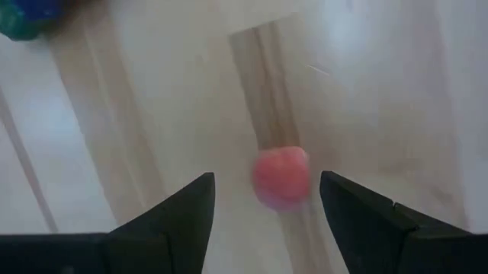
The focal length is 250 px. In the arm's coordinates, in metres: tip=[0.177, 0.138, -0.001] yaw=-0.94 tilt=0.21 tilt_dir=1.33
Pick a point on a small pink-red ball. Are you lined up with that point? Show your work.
Small pink-red ball: pixel (281, 176)
Spot straight below the gripper: (270, 171)
Gap right in the image ≈ 0.006 m
Gap up in the image ≈ -0.003 m
Image right, in the arm's axes = (cos(yaw), sin(yaw)) = (cos(-0.94), sin(-0.94)) = (0.590, -0.808)
Image up, in the arm's axes = (-sin(yaw), cos(yaw)) = (0.808, 0.590)
Move = gap right · image right + gap up · image up = 0.006 · (0.590, -0.808) + (-0.003) · (0.808, 0.590) = (0.001, -0.007) m
Goal = tip + move = (0.177, 0.138) + (0.001, -0.007) = (0.178, 0.131) m
Length of the move = √(0.001² + (-0.007)²) = 0.007 m
Lined up (within 0.02 m)? 0.007 < 0.02, so yes
